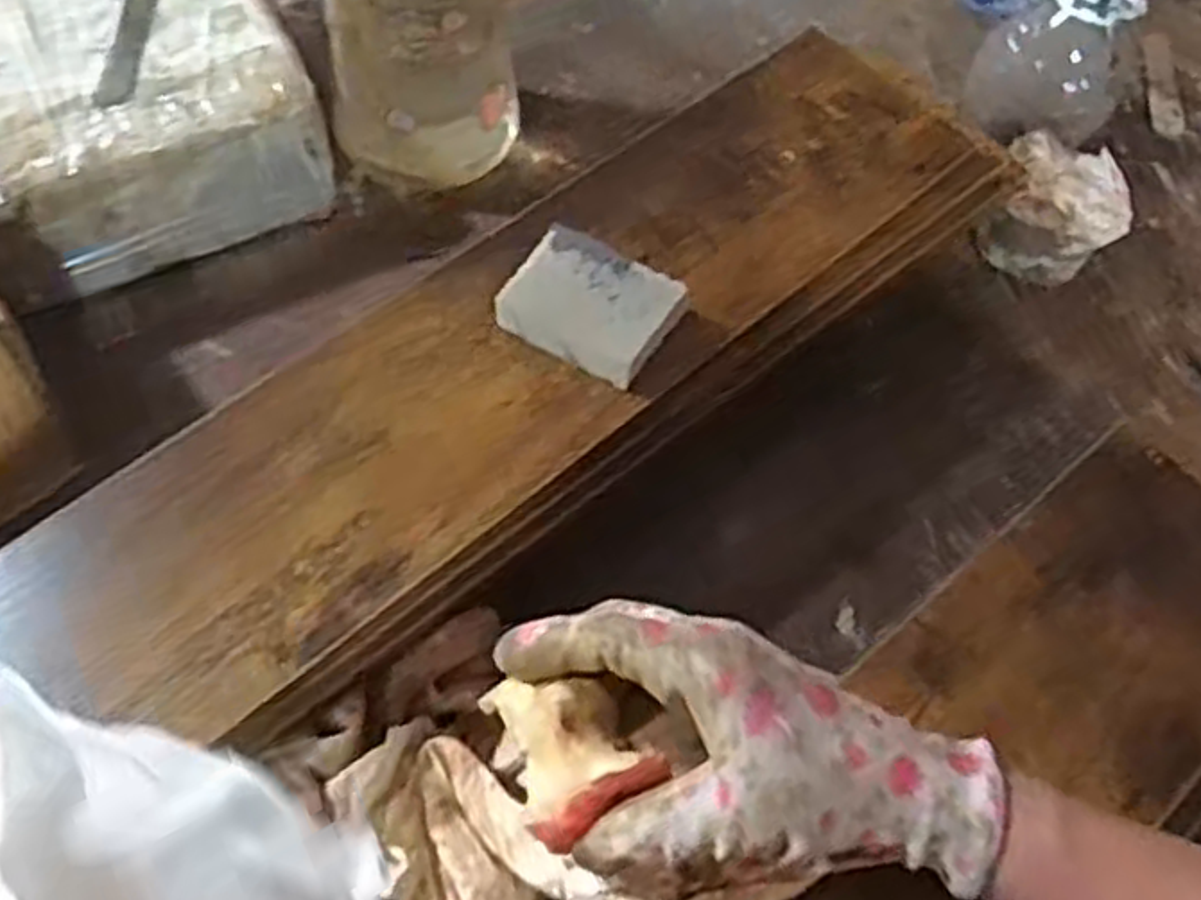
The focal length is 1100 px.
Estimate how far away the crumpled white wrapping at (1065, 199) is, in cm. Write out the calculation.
Edges: (1098, 149), (1047, 287)
Real size ≈ 9.0 cm
Size in pixels = √((1098 - 1047)² + (287 - 149)²) = 147 px
Distance from the camera = focal length · real size / size in pixels = 1100 · 9.0 / 147 = 67.3 cm
